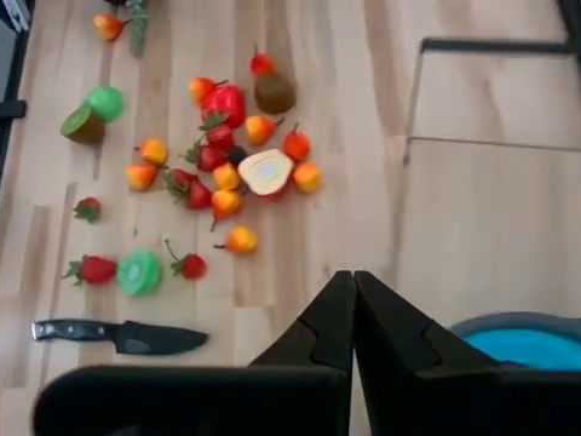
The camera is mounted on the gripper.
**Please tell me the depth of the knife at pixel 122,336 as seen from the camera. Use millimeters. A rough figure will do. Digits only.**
421

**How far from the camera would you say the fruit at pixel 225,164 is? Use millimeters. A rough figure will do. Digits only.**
463

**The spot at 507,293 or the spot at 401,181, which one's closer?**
spot at 507,293

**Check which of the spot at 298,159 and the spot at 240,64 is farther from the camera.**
spot at 240,64

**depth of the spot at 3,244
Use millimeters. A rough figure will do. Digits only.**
505

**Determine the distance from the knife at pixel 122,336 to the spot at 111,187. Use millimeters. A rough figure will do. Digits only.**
185

